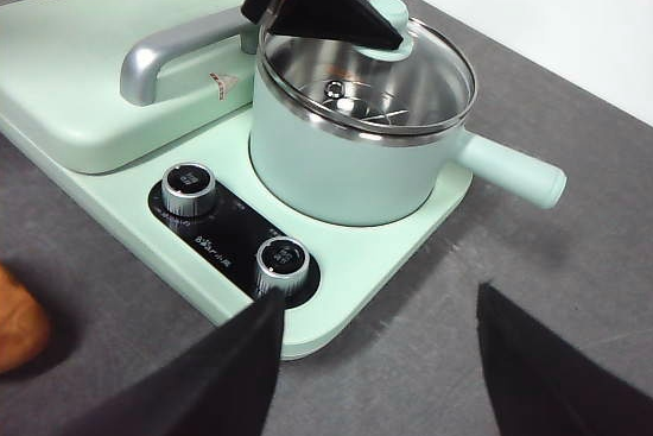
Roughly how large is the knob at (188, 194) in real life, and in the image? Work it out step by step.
Real size ~ 3.7 cm
Endpoints: (188, 163), (188, 216)
Apparent size = 216 - 163 = 53 px
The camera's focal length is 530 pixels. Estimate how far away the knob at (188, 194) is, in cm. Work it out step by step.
Depth = focal length * real size / apparent size = 530 * 3.7 / 53 = 37.0 cm
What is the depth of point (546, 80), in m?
0.72
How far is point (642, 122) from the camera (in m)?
0.70
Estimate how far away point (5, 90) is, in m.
0.36
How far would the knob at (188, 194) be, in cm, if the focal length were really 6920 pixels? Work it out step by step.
Depth = focal length * real size / apparent size = 6920 * 3.7 / 53 = 483.1 cm
